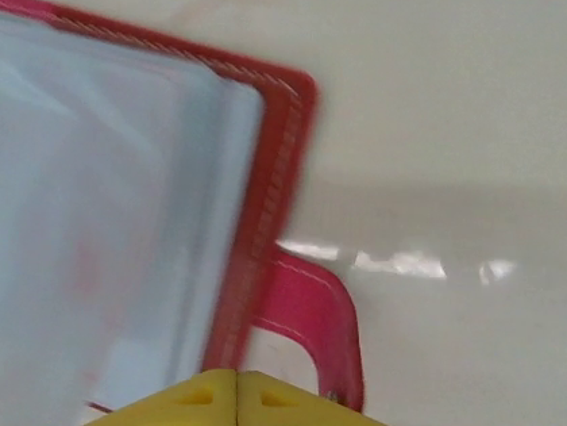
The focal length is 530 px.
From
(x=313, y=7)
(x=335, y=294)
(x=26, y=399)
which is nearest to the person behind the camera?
(x=313, y=7)

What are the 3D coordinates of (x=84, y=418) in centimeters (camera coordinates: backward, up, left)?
(-15.4, -6.2, 6.0)

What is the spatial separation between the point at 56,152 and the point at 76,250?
2.6 cm

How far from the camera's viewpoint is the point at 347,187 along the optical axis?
11.5 centimetres

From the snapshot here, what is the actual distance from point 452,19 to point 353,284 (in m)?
0.059

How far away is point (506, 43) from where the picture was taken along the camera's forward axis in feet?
0.331

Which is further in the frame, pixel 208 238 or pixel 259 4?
pixel 208 238

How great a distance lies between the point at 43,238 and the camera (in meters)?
0.131

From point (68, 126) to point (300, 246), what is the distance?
0.198ft

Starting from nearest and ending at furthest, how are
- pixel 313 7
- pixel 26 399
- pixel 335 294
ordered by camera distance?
pixel 313 7
pixel 335 294
pixel 26 399

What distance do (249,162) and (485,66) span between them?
0.050m

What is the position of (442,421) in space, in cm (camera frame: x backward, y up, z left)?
(-13.5, -5.1, -3.9)

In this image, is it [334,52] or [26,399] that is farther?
[26,399]

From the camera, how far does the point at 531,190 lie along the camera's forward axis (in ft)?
0.362

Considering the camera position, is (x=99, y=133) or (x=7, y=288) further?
(x=7, y=288)

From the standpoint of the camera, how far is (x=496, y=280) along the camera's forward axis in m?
0.119

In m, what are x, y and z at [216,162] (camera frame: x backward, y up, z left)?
(-0.117, 0.011, 0.015)

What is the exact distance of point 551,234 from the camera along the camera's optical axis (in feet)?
0.372

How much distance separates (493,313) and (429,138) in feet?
0.140

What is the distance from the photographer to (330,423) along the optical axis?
73 millimetres

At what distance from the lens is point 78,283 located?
135mm

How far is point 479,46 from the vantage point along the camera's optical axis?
10.2 centimetres
